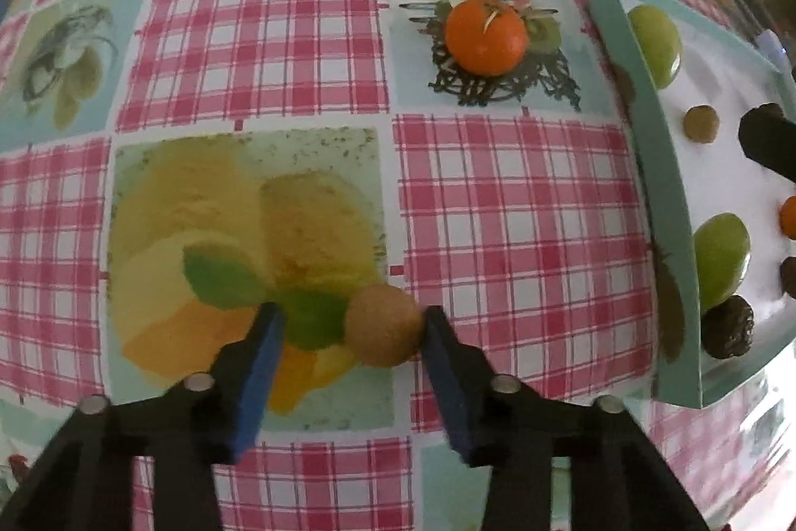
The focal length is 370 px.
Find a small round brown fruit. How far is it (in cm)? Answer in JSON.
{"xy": [383, 325], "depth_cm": 10.6}
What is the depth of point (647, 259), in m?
0.132
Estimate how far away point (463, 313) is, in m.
0.127
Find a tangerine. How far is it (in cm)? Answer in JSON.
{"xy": [486, 35], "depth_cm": 12.4}
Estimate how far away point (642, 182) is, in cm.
14.1
